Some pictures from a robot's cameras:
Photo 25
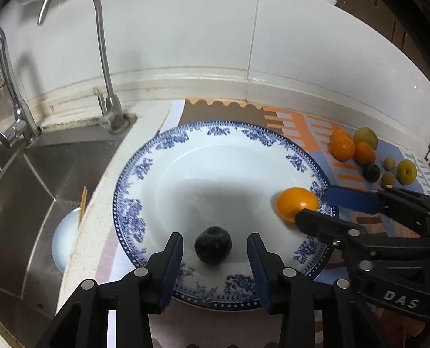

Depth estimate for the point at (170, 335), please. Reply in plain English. Looking through the camera, the point at (170, 335) is about 0.088 m away.
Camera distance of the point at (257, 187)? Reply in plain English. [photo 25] From where the picture was taken, the point at (257, 187) is about 0.182 m away.
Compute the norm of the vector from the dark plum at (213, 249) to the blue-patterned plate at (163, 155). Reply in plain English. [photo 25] The distance separating the dark plum at (213, 249) and the blue-patterned plate at (163, 155) is roughly 0.125 m.
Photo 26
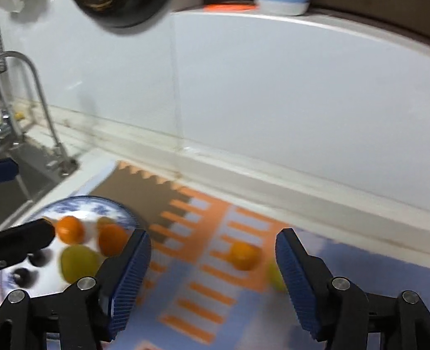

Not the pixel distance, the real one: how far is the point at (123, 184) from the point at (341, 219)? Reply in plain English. The straight-line distance between the point at (123, 184) and the point at (341, 219) is 0.327 m.
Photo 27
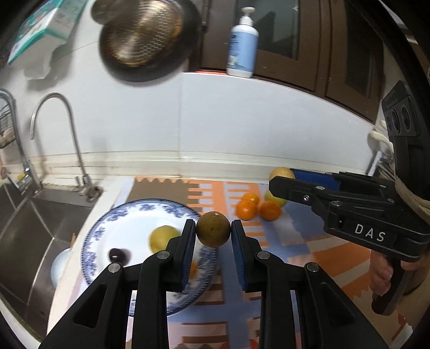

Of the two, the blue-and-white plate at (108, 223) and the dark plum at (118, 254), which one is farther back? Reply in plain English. Comparing the dark plum at (118, 254) and the blue-and-white plate at (108, 223), the more distant object is the blue-and-white plate.
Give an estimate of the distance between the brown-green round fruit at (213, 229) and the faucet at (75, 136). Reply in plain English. As the crow flies, the brown-green round fruit at (213, 229) to the faucet at (75, 136) is 0.335 m.
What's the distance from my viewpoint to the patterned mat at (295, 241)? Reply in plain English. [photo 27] The depth at the patterned mat at (295, 241) is 0.262 m.
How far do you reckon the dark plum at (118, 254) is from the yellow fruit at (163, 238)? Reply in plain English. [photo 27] The distance of the dark plum at (118, 254) from the yellow fruit at (163, 238) is about 0.073 m.
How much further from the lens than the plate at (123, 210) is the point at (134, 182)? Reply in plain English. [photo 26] The difference in camera distance, the point at (134, 182) minus the plate at (123, 210), is 0.057 m.
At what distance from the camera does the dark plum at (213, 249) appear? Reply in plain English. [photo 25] The camera is separated from the dark plum at (213, 249) by 0.113 m.
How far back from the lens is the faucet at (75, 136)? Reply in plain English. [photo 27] In camera coordinates, the faucet at (75, 136) has a depth of 0.240 m.
